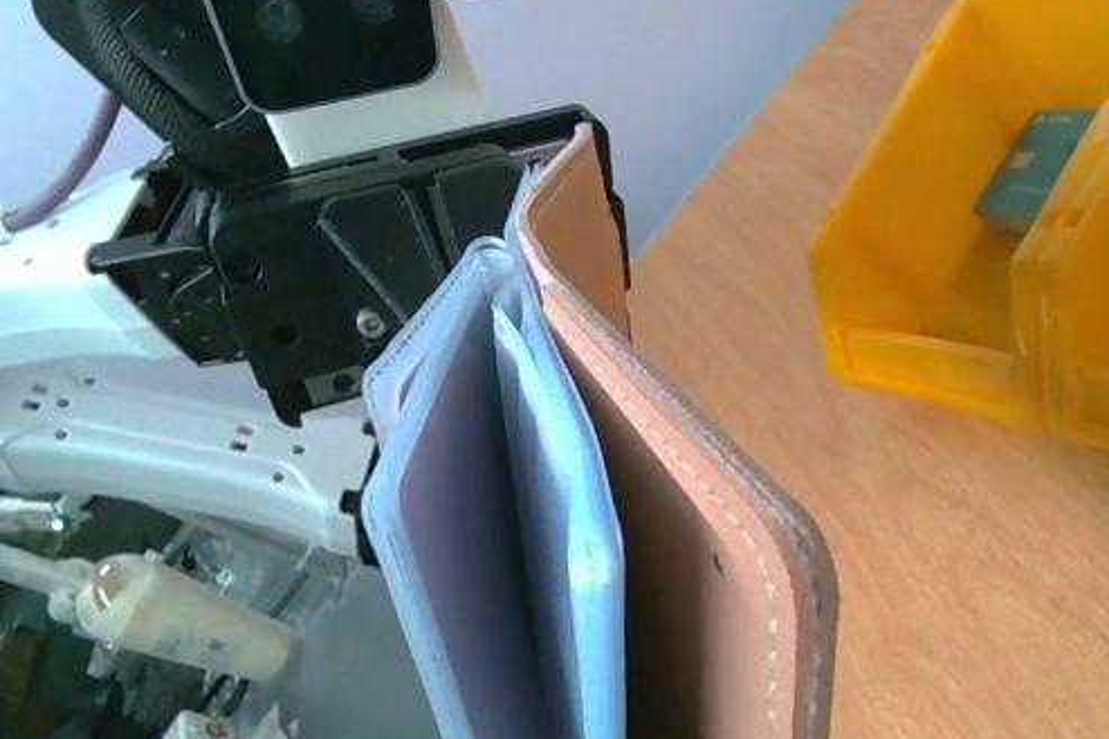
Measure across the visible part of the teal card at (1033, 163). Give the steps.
Actual size ~ 6.0 cm
Edges: (995, 228), (1066, 109)
Size in pixels = sqrt((1066 - 995)**2 + (228 - 109)**2) = 139 px
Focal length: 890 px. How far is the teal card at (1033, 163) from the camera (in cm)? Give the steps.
Distance = focal length * actual size / size in pixels = 890 * 6.0 / 139 = 38.4 cm
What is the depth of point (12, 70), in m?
0.60
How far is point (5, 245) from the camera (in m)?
0.34
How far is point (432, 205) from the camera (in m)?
0.20
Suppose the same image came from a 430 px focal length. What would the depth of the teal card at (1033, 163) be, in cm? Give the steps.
Distance = focal length * actual size / size in pixels = 430 * 6.0 / 139 = 18.6 cm
